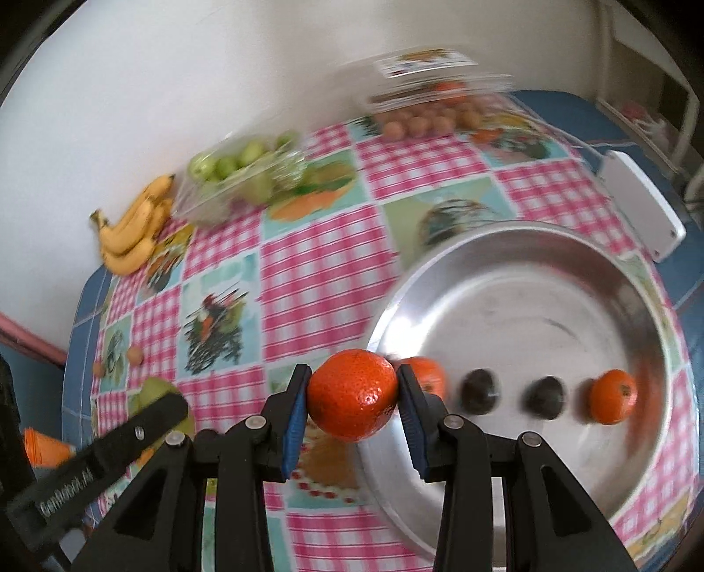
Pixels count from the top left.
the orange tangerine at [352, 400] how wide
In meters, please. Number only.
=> 0.04
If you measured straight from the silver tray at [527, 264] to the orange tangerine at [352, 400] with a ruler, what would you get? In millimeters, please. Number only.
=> 163
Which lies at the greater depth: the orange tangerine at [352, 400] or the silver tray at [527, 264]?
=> silver tray
